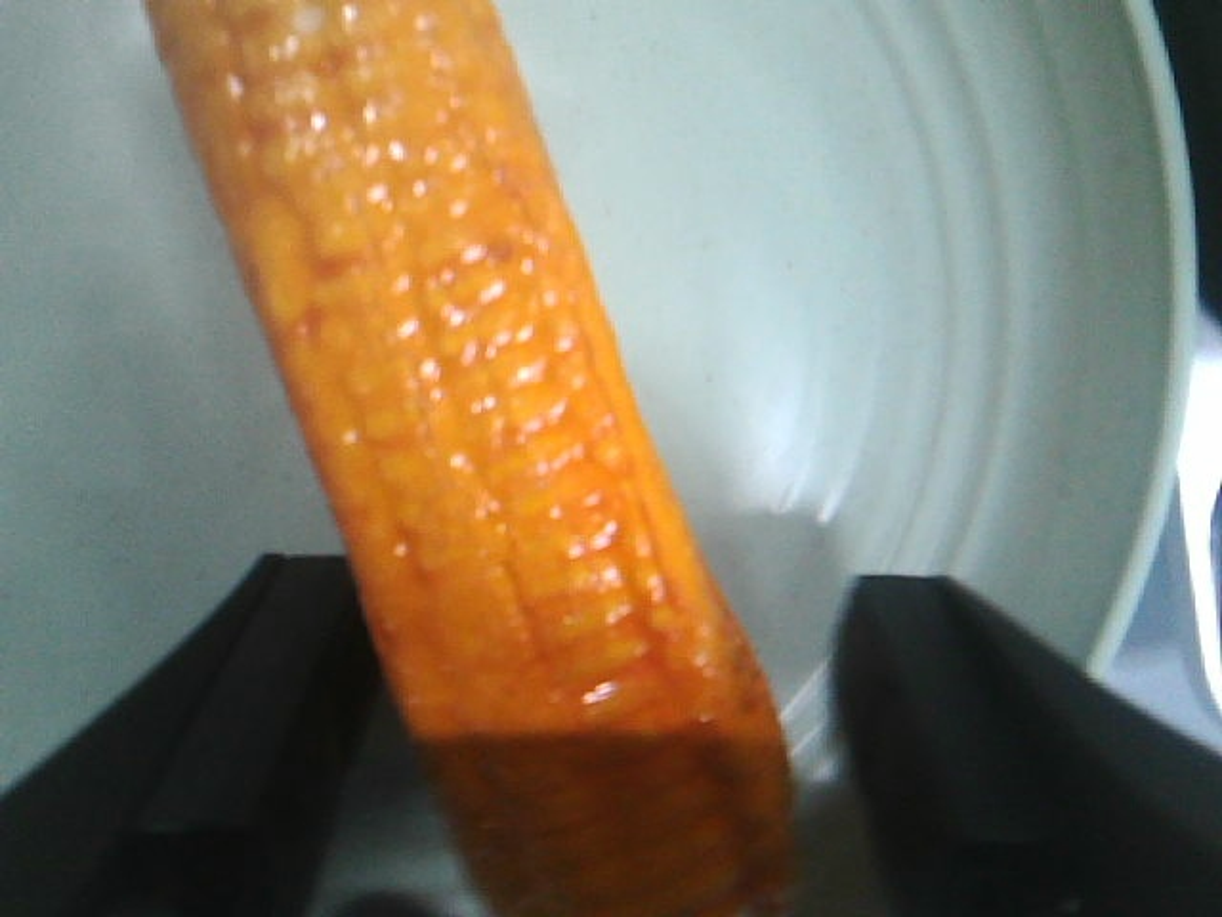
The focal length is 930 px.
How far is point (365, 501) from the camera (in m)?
0.091
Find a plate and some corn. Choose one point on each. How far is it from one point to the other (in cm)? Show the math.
Plate: pixel (888, 234), depth ~ 13.6 cm
Corn: pixel (579, 686), depth ~ 9.2 cm
Difference across the image ~ 6.8 cm
Depth difference = 13.6 - 9.2 = 4.4 cm
Distance = sqrt(difference across the image**2 + depth difference**2) = sqrt(6.8**2 + 4.4**2) = 8.1 cm
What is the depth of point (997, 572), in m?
0.129
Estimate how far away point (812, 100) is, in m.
0.134
